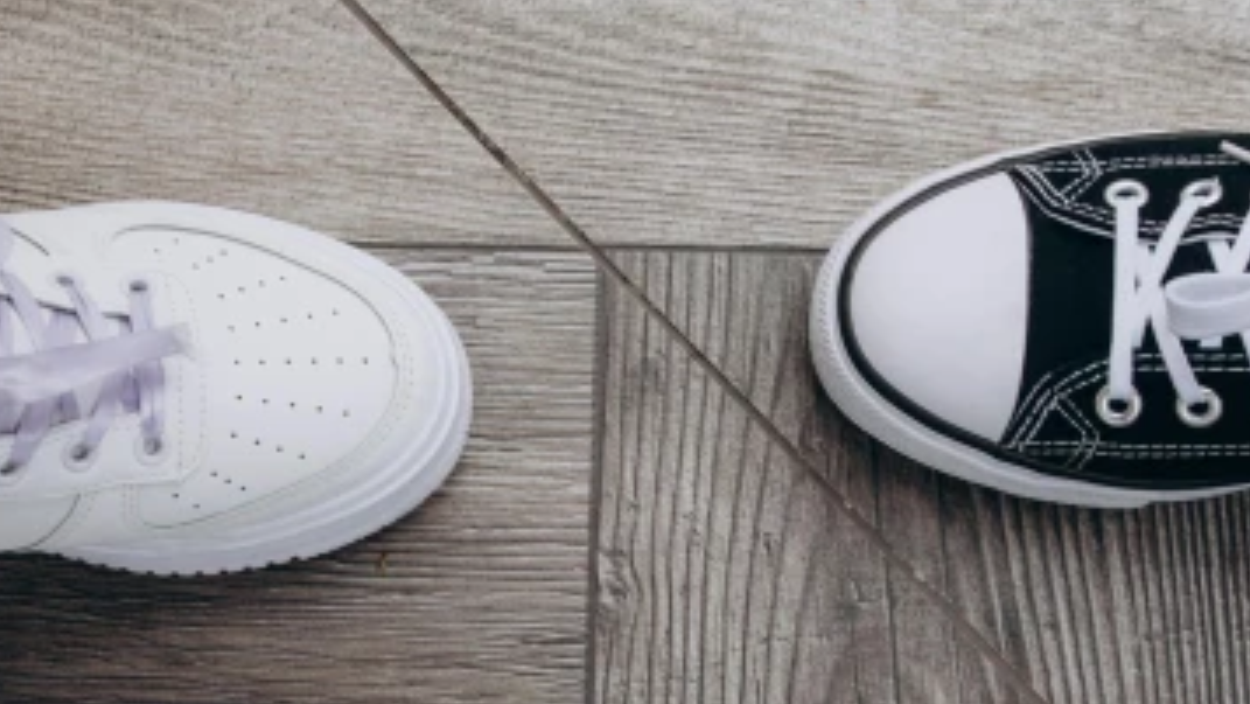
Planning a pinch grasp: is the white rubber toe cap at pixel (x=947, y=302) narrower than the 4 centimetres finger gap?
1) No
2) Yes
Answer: 1
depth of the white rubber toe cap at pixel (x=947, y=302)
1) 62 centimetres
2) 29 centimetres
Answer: 1
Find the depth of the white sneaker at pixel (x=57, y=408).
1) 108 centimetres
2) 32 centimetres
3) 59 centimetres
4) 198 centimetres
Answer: 3
